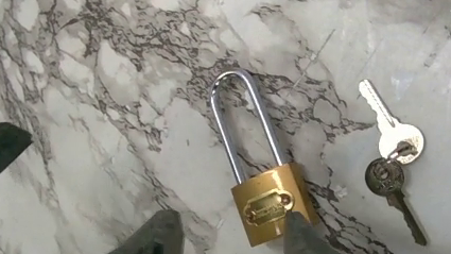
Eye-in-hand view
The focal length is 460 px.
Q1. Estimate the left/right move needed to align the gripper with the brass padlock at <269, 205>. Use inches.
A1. right by 0.5

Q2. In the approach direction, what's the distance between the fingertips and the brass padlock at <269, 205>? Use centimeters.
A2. 2.2

